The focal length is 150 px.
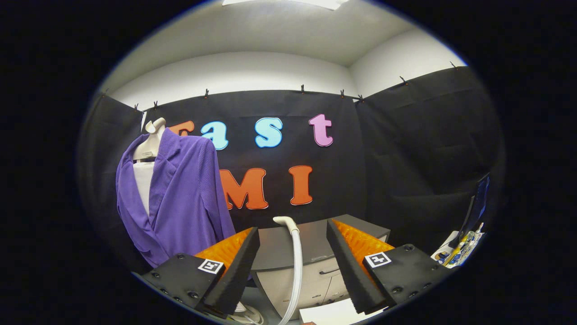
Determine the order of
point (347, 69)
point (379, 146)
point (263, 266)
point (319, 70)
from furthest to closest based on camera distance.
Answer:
1. point (347, 69)
2. point (319, 70)
3. point (379, 146)
4. point (263, 266)

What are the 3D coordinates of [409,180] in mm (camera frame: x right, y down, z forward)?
(891, 107, 868)

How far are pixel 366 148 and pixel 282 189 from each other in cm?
87.5

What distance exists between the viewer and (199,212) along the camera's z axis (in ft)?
0.991

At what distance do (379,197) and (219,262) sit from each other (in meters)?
1.317

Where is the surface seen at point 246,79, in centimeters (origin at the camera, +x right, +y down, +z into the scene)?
(-52.2, -115.1, 132.0)

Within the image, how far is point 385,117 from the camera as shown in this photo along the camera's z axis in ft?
3.415

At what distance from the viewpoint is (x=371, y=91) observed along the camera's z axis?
149.9 centimetres

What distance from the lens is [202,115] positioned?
93.1cm

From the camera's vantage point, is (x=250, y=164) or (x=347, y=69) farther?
(x=347, y=69)

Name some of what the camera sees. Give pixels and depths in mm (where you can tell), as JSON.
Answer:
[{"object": "cabinet", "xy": [315, 276], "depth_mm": 368}, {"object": "bright light panel", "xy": [315, 2]}, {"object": "colourful clutter", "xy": [464, 248]}, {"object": "mannequin", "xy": [148, 144]}, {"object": "dark screen", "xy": [478, 203]}, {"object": "white sheet", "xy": [333, 312]}]

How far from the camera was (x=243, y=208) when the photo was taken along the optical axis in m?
0.970

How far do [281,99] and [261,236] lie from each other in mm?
1133

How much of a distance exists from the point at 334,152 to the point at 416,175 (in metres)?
0.715

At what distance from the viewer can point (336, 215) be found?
112.9 centimetres

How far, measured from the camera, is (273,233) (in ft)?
1.899

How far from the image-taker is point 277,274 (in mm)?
327

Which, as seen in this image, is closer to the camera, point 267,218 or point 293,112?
point 267,218
